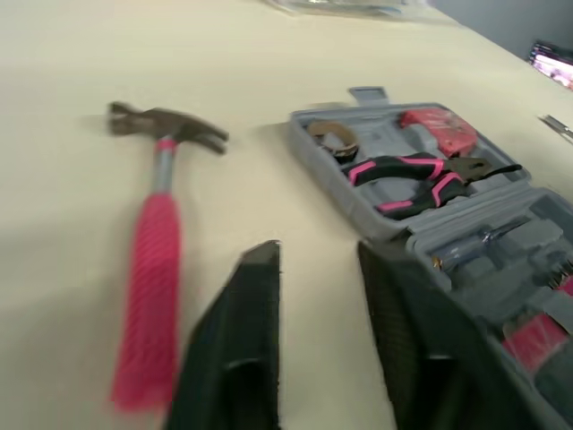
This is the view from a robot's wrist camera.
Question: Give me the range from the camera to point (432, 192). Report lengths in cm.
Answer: 24.0

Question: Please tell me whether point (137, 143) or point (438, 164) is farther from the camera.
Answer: point (438, 164)

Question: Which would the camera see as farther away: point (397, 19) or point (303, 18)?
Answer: point (397, 19)

